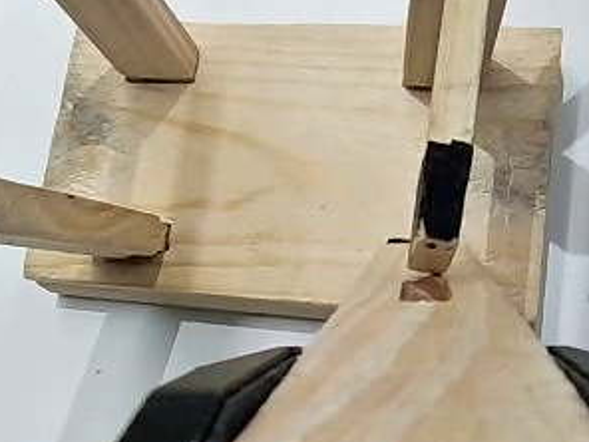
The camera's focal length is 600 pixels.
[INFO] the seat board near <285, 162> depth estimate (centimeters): 27.1
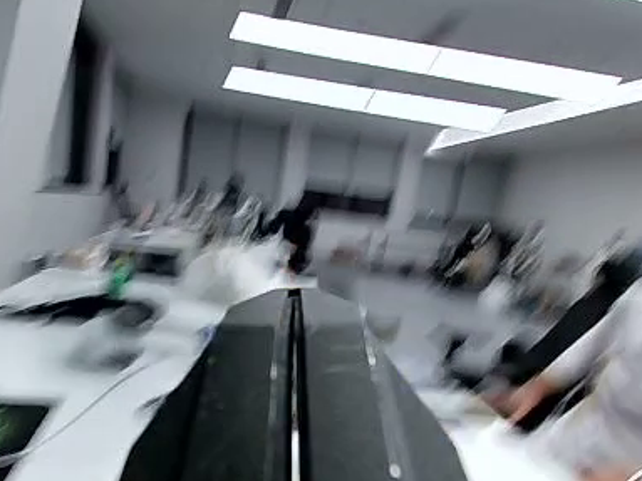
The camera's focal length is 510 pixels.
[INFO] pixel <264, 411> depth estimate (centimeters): 6.2
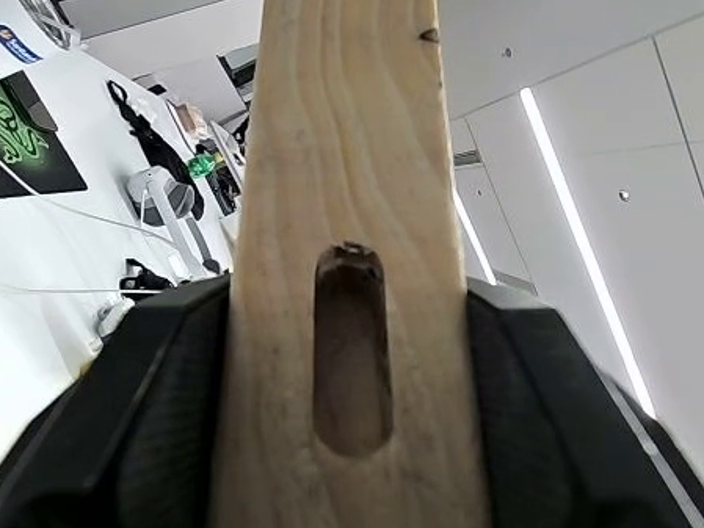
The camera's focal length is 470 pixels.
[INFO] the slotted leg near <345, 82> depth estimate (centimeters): 9.7
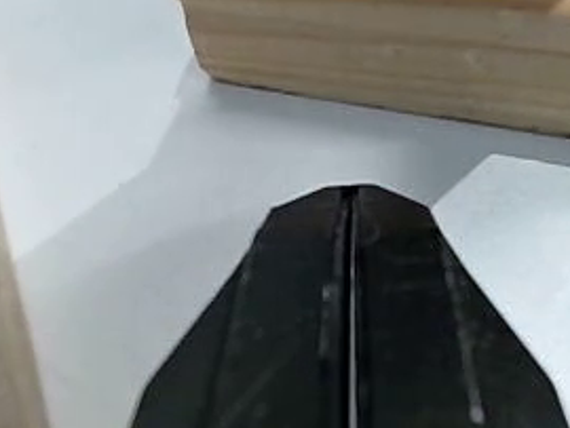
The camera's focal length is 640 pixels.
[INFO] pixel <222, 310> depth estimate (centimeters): 7.2
